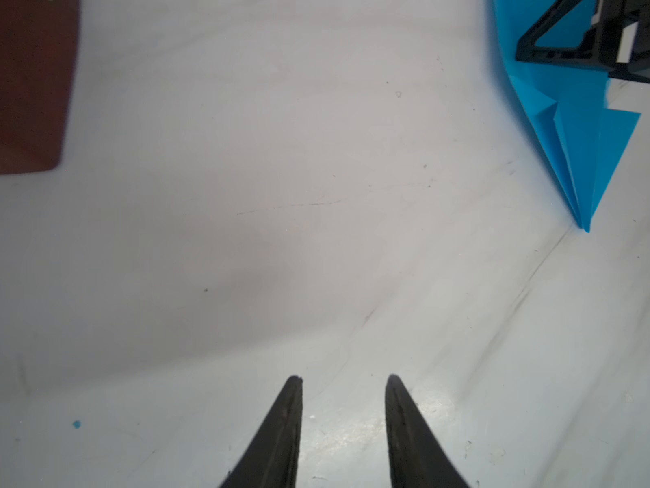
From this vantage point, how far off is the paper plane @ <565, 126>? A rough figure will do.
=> I'd say 21 centimeters.
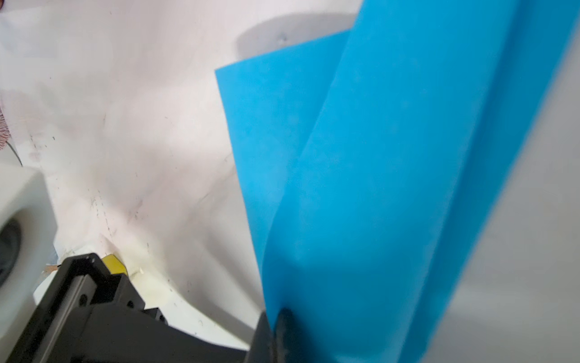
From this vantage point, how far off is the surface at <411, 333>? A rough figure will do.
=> I'd say 8 centimeters.
